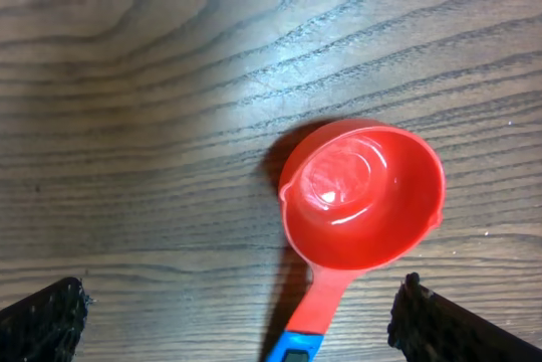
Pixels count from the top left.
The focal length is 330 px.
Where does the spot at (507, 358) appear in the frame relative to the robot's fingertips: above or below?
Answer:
below
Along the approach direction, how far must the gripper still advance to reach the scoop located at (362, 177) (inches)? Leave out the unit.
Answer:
2.6
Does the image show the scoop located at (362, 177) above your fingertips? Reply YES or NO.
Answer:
YES
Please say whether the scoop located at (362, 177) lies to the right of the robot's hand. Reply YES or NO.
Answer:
YES
